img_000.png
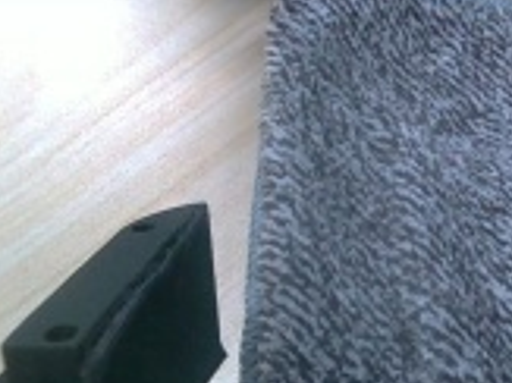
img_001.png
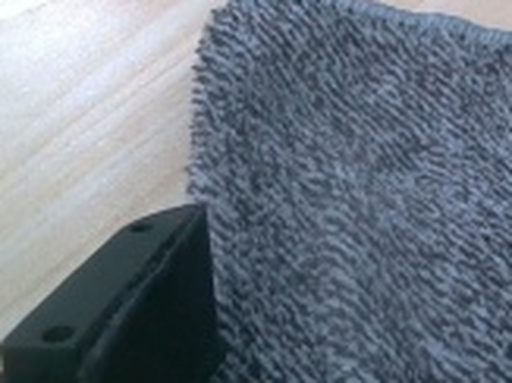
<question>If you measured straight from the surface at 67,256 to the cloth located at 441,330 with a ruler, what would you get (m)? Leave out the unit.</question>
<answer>0.080</answer>
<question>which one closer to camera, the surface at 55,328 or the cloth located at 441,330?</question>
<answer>surface at 55,328</answer>
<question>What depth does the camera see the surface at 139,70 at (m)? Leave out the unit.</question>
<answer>0.180</answer>
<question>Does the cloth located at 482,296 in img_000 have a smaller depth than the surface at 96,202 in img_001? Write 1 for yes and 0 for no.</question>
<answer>1</answer>
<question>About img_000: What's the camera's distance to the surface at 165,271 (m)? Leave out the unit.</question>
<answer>0.080</answer>
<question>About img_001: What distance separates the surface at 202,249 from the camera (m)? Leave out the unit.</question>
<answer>0.091</answer>
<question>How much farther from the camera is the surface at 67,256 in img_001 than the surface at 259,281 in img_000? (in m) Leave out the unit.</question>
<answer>0.031</answer>
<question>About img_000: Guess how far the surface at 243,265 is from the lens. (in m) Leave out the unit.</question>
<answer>0.146</answer>
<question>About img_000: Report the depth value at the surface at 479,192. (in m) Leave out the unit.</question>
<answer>0.126</answer>
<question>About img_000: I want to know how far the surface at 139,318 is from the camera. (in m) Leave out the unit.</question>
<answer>0.074</answer>
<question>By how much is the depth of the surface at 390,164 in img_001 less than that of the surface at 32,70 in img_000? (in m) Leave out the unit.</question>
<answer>0.049</answer>
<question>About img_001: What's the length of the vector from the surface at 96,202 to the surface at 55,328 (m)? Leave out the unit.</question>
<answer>0.090</answer>
